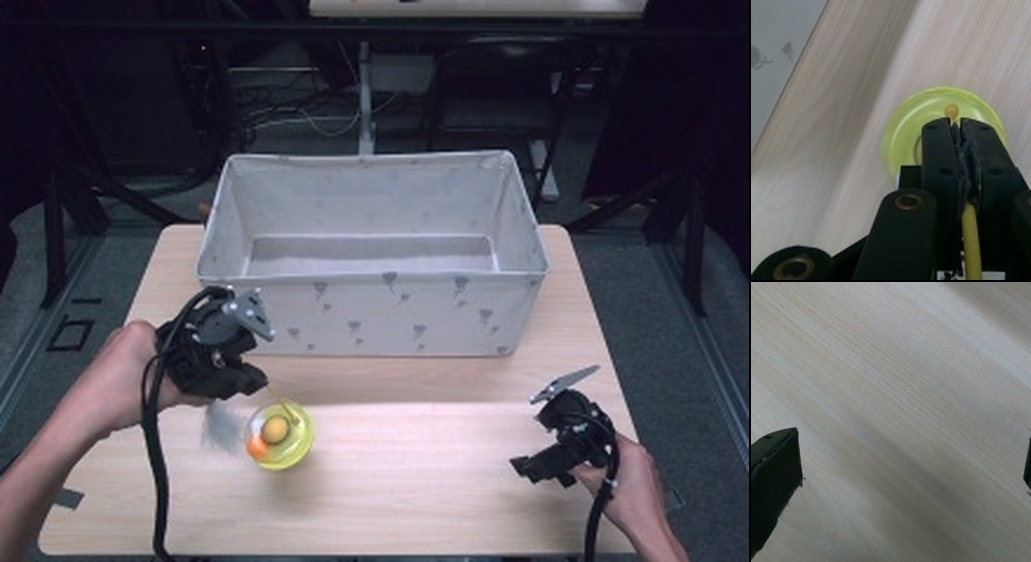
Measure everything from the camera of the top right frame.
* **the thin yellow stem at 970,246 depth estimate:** 7.9cm
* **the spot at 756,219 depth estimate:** 35.1cm
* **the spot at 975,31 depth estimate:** 31.8cm
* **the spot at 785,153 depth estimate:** 34.8cm
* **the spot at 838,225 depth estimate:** 33.5cm
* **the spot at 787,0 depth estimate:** 28.2cm
